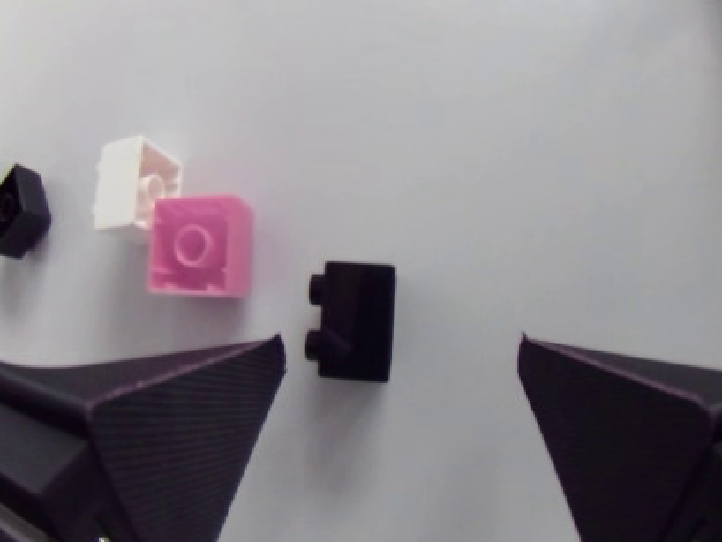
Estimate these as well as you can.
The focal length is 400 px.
Operator: How far is the black brick @ 350,320 from where the picture was taken?
A: 4.8 cm B: 10.5 cm C: 23.0 cm D: 50.2 cm
Robot: B
Operator: Estimate the camera's range to the spot at 698,230.
A: 3.1 cm B: 6.2 cm C: 12.6 cm D: 25.5 cm
Robot: C
Operator: Tell me the distance from the viewpoint to the pink brick @ 200,242.
A: 12.4 cm B: 17.5 cm
Robot: A
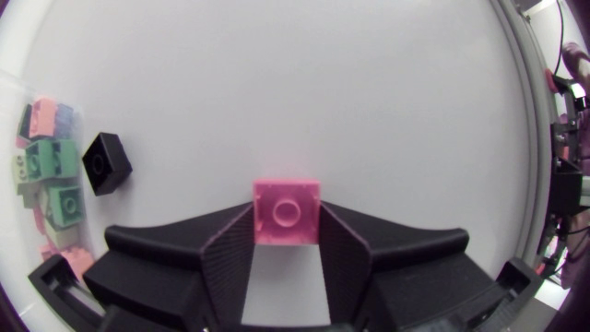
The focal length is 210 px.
Operator: How far is the black brick @ 106,163 from where the picture was taken?
A: 9.6 cm B: 6.5 cm
Robot: A
Operator: Estimate the camera's range to the pink brick @ 287,211.
A: 9.7 cm B: 19.5 cm
Robot: A
Operator: Tell me the distance from the viewpoint to the spot at 268,166.
A: 11.7 cm B: 7.1 cm
Robot: A
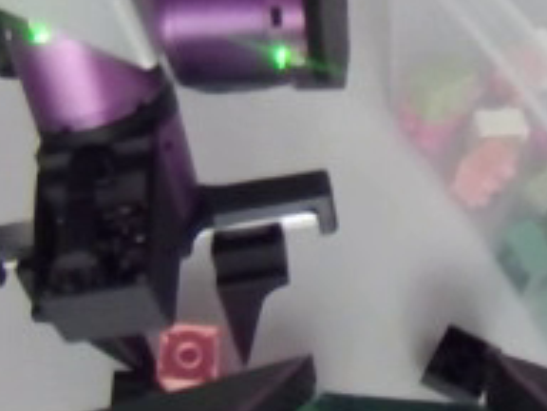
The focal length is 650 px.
Operator: How far is the spot at 29,24 from where the picture was taken?
A: 9.5 cm B: 19.6 cm
Robot: B
Operator: Estimate the camera's range to the spot at 371,75.
A: 95.2 cm B: 44.7 cm
Robot: B
Operator: Tell me the distance from the viewpoint to the spot at 417,249.
A: 68.1 cm B: 37.3 cm
Robot: B
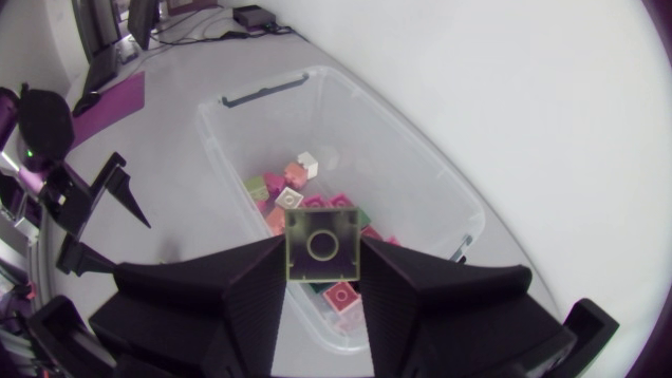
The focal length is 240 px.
Operator: How far is the yellow-green brick @ 323,244 from where the picture was taken?
A: 22.3 cm B: 10.4 cm C: 15.2 cm
Robot: B
Operator: Estimate the camera's range to the spot at 265,49.
A: 38.9 cm B: 110.9 cm C: 65.7 cm D: 187.3 cm
Robot: C
Operator: Tell me the distance from the viewpoint to the spot at 202,49.
A: 162.1 cm B: 63.2 cm C: 101.2 cm
Robot: B
